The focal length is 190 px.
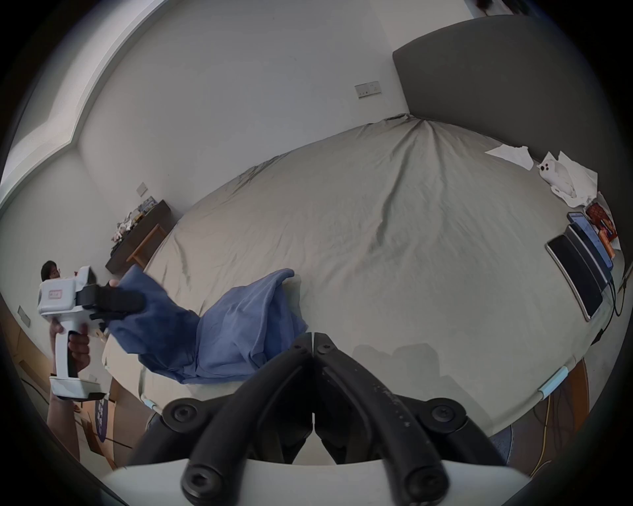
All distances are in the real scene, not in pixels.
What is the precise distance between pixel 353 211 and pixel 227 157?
4.323 feet

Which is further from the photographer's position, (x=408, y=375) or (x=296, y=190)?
(x=296, y=190)

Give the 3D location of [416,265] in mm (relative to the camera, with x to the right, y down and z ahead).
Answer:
(144, 18, 247)

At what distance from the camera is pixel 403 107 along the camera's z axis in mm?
986

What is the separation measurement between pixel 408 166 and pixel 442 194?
0.582 feet

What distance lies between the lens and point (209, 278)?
43.5cm

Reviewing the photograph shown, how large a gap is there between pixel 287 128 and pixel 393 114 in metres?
0.77

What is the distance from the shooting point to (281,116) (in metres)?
1.06

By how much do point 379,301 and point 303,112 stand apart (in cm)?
132.9

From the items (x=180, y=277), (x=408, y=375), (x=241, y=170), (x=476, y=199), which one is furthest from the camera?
(x=241, y=170)

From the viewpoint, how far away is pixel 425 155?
0.47m

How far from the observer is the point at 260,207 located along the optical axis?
2.049 feet

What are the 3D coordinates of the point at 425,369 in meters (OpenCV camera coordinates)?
(0.116, 0.124, 0.153)

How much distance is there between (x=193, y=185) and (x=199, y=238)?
105.2cm

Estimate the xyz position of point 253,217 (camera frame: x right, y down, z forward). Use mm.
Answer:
(-207, -118, 586)

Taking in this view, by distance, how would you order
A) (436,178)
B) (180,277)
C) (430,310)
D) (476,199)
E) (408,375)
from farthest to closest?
(180,277) → (436,178) → (476,199) → (430,310) → (408,375)

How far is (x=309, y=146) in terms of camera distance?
1110 millimetres

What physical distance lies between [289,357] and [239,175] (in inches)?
60.11

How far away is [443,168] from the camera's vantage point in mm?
385

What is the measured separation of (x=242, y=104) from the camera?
972 mm

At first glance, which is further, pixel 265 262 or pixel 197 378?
pixel 265 262

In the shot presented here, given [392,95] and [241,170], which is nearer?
[392,95]

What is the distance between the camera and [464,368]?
0.13 m
